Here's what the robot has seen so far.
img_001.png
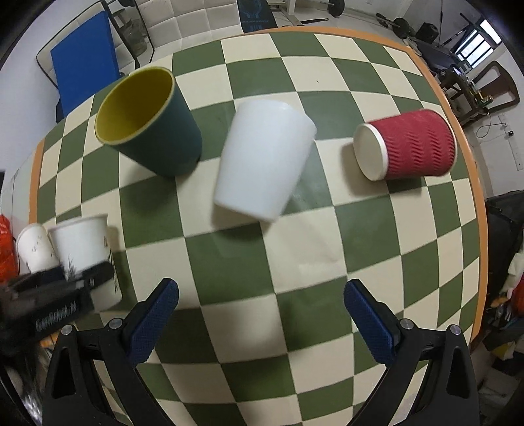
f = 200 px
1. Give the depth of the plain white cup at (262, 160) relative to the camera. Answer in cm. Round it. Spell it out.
fourteen centimetres
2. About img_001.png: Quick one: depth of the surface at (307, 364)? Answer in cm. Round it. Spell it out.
nineteen centimetres
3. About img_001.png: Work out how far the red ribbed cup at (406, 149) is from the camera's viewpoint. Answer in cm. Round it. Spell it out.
fifteen centimetres
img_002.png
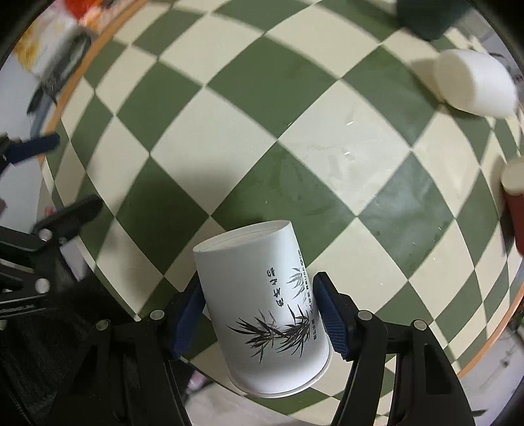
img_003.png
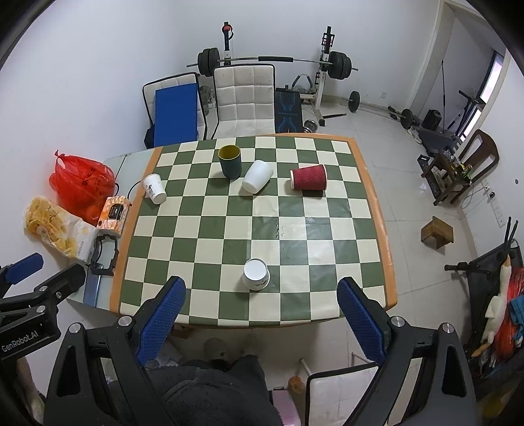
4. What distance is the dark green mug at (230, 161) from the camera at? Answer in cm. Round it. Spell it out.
sixty-two centimetres
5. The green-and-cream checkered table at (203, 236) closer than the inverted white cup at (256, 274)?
no
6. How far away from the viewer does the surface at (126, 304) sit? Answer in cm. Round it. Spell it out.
forty-nine centimetres
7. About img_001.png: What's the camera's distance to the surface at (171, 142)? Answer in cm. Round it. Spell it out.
thirteen centimetres
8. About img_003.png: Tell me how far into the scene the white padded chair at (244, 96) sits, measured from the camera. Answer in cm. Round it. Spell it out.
one hundred twenty-two centimetres
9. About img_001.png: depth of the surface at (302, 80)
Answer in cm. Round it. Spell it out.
twenty-one centimetres
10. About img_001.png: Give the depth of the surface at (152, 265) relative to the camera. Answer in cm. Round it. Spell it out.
nineteen centimetres
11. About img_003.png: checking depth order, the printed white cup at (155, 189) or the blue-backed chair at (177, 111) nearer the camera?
the printed white cup
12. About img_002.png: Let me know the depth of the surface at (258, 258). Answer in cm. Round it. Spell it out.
eight centimetres
